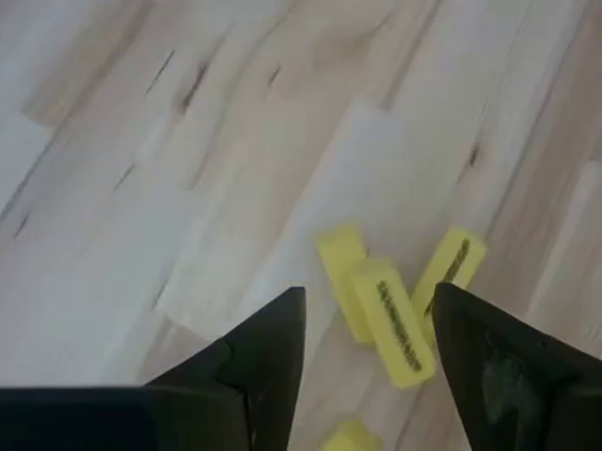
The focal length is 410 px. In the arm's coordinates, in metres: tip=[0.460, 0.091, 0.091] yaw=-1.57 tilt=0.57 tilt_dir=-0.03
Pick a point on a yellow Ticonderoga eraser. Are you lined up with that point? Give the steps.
Yellow Ticonderoga eraser: pixel (403, 348)
Going straight down, the gripper lands at: (356, 308)
Error right in the image ~ 0.020 m
Error up in the image ~ -0.018 m
Image right, in the arm's axes = (cos(yaw), sin(yaw)) = (cos(-1.57), sin(-1.57)) = (0.001, -1.000)
Image up, in the arm's axes = (-sin(yaw), cos(yaw)) = (1.000, 0.001)
Move = error right * image right + error up * image up = 0.020 * (0.001, -1.000) + (-0.018) * (1.000, 0.001) = (-0.018, -0.020) m
Target = tip + move = (0.460, 0.091) + (-0.018, -0.020) = (0.442, 0.071) m
Length of the move = sqrt((-0.018)**2 + (-0.020)**2) = 0.027 m
Lined up (within 0.02 m)? 0.027 >= 0.02, so no
